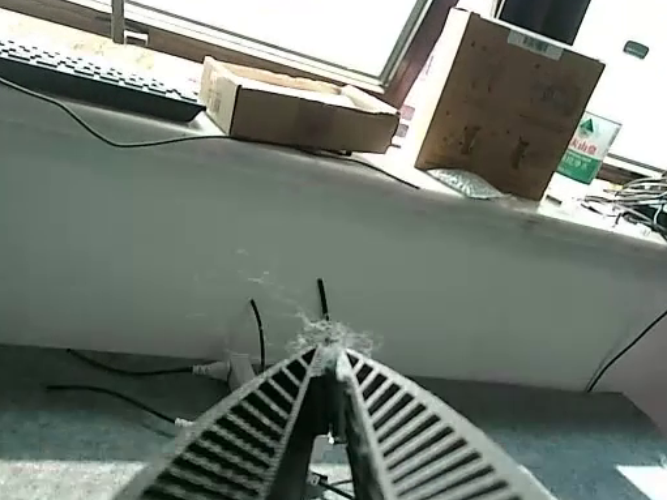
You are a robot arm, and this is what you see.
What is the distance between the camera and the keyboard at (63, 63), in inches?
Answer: It's 19.2 inches away.
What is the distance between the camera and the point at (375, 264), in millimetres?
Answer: It's 618 millimetres away.
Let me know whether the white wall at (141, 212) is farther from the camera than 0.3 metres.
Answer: Yes
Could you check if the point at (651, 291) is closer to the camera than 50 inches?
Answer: Yes
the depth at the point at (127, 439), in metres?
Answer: It's about 0.486 metres away.
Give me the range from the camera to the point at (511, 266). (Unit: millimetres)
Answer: The depth is 662 millimetres.
